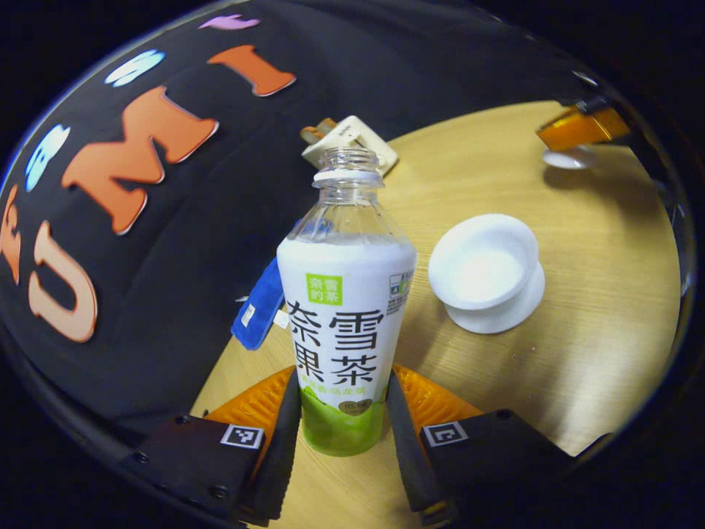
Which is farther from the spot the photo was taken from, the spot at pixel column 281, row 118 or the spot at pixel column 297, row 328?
the spot at pixel column 281, row 118
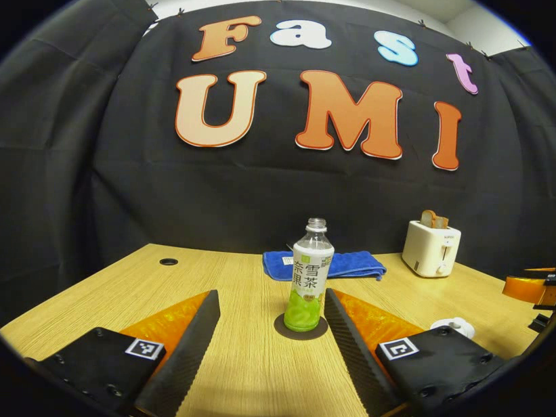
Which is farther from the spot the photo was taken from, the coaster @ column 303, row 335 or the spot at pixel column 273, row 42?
the spot at pixel column 273, row 42
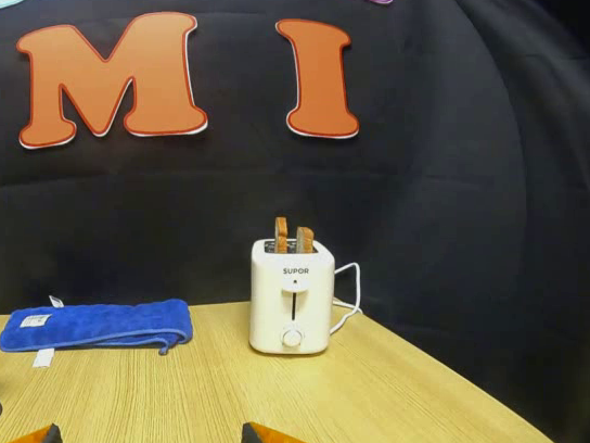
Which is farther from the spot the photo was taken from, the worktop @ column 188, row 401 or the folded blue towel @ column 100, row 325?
the folded blue towel
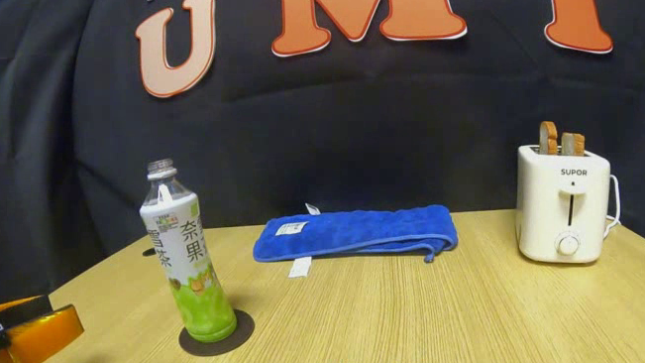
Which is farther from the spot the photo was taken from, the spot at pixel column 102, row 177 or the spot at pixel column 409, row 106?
the spot at pixel column 102, row 177
